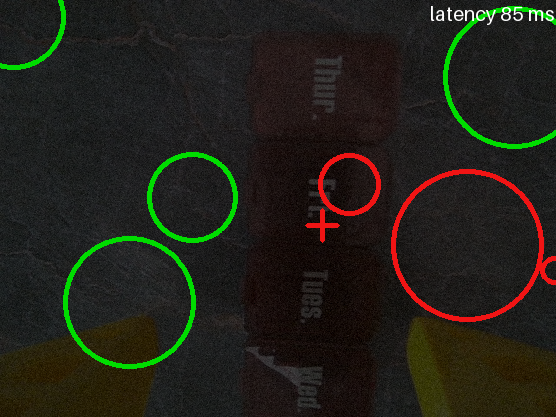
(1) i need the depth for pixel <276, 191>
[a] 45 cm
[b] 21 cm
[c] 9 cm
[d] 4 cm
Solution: [c] 9 cm
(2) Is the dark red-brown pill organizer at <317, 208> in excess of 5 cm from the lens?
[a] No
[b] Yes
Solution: [b] Yes
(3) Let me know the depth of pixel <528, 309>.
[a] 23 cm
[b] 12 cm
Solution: [b] 12 cm
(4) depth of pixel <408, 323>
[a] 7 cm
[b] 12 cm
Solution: [b] 12 cm
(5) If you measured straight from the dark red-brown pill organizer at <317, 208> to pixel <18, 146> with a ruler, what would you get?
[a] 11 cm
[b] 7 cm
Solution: [a] 11 cm
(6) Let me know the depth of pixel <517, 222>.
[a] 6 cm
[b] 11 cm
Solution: [b] 11 cm
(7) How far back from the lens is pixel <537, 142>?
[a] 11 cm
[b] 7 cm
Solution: [a] 11 cm
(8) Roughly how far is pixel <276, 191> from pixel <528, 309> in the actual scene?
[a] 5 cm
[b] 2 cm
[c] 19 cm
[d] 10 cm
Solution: [d] 10 cm
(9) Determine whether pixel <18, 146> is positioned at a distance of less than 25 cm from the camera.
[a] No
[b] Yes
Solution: [b] Yes
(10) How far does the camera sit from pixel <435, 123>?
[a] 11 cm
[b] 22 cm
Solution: [a] 11 cm
